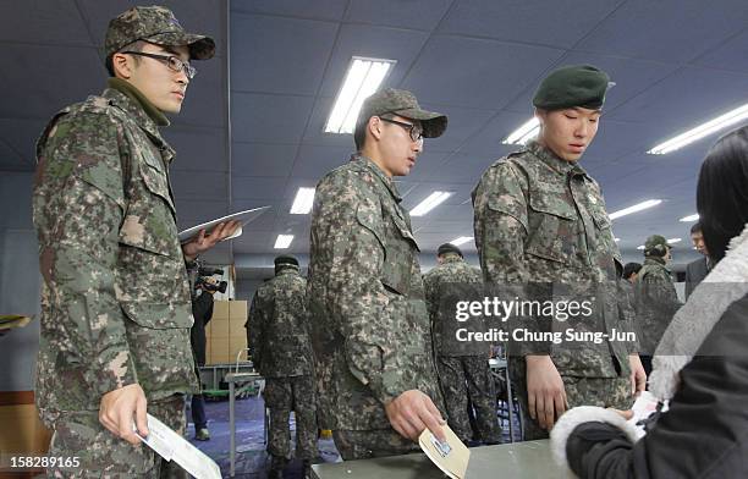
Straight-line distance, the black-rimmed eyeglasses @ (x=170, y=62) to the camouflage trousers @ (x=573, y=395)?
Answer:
Somewhere around 1.28 m.
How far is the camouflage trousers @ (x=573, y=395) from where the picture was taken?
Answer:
The camera is 1.52 m from the camouflage trousers @ (x=573, y=395).
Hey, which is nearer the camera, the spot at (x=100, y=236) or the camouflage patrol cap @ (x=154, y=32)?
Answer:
The spot at (x=100, y=236) is nearer.
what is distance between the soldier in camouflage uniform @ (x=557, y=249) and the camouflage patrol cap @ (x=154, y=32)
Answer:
1.14 m or so.
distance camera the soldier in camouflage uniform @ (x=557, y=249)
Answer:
Looks like 1.63 m.
